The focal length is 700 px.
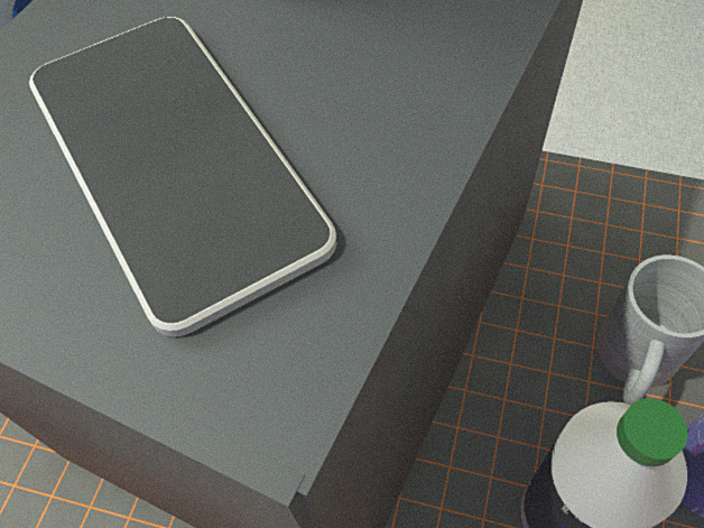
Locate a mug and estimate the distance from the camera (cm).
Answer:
(669, 306), 54.2 cm

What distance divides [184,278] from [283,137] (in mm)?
81

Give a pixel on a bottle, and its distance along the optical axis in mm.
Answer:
(608,478), 356 mm

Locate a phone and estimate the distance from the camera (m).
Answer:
[181,175], 0.285 m

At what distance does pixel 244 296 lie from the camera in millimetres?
256

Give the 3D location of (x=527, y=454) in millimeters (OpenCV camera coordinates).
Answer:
(131, 142, 519)

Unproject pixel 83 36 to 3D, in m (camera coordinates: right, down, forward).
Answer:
(-0.129, -0.109, 0.344)

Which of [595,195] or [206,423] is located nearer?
[206,423]

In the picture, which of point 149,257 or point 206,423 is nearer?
point 206,423

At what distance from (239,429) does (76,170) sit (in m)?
0.130

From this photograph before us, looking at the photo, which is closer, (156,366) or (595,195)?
(156,366)

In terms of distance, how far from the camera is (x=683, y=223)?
0.619m

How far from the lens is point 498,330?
0.574 m

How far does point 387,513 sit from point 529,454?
120mm

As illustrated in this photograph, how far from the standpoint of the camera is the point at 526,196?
0.572 m

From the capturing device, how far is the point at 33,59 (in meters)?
0.337

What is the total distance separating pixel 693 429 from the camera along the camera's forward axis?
1.514ft

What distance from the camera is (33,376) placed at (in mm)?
251

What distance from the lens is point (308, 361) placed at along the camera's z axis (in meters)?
0.249

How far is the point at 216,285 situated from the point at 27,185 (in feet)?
0.335
